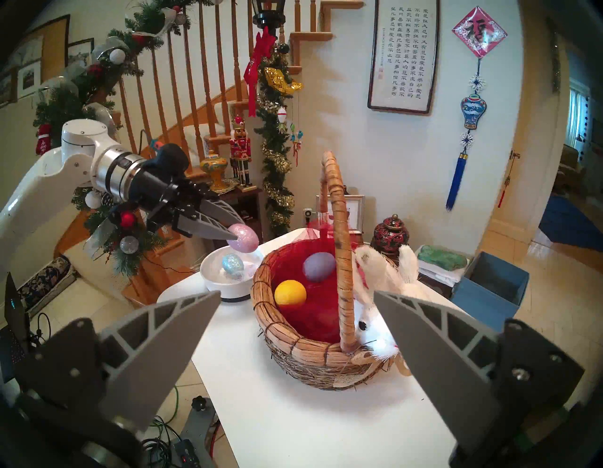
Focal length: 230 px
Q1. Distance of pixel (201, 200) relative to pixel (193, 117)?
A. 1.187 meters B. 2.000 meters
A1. A

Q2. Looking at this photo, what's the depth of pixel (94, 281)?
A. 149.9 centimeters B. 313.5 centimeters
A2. A

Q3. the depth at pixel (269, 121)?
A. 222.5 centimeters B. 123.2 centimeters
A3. B

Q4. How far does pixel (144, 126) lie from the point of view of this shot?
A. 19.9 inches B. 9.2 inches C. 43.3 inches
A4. C

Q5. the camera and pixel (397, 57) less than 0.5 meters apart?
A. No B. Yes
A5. A

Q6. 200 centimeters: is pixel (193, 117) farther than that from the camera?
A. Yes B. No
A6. B

